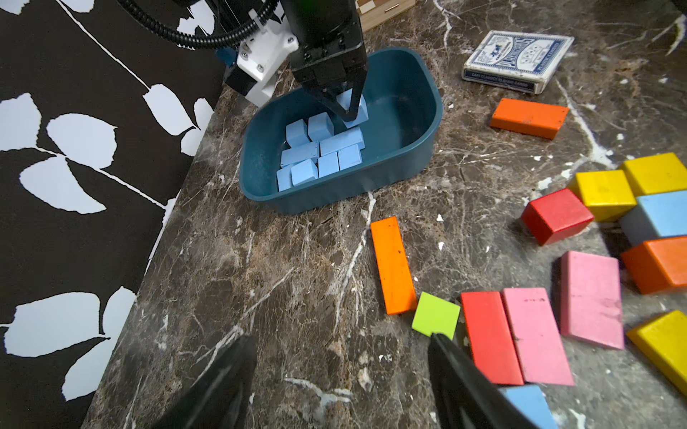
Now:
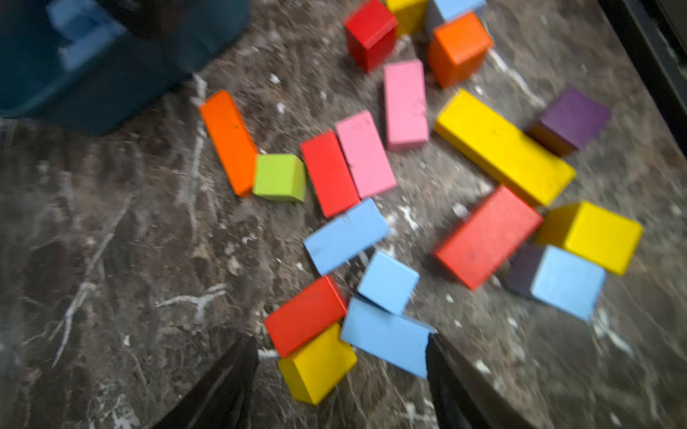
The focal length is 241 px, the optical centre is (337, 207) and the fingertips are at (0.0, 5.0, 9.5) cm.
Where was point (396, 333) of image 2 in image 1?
out of view
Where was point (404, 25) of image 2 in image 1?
[597, 217]
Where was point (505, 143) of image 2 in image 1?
out of view
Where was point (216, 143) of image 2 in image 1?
[378, 259]
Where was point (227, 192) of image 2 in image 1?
[373, 302]
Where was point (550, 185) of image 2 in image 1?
out of view
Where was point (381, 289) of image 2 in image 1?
out of view
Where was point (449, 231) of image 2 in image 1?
out of view
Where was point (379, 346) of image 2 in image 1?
out of view
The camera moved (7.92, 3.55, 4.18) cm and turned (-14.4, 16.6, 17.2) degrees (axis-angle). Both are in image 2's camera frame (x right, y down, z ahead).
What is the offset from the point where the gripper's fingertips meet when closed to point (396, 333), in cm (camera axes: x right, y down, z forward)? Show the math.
Same point in image 1: out of view, so can't triangulate
Depth by eye ≈ 16.4 cm
Right of the camera ≈ 4.0 cm
Down from the camera ≈ 8.0 cm
Offset = (right, down, depth) - fingertips = (4.0, 8.0, 16.4) - (0.0, 5.0, 9.5) = (4.0, 3.0, 6.9) cm
Is that point where the fingertips would close? no
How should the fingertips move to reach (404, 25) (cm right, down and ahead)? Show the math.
Same point in image 1: (597, 217)
Lens distortion: small, but non-square pixels can throw off triangulation
Depth by eye ≈ 19.4 cm
Right of the camera ≈ 5.4 cm
Down from the camera ≈ -13.8 cm
Offset = (right, down, depth) - fingertips = (5.4, -13.8, 19.4) - (0.0, 5.0, 9.5) = (5.4, -18.8, 9.9) cm
Is that point where the fingertips would close? no
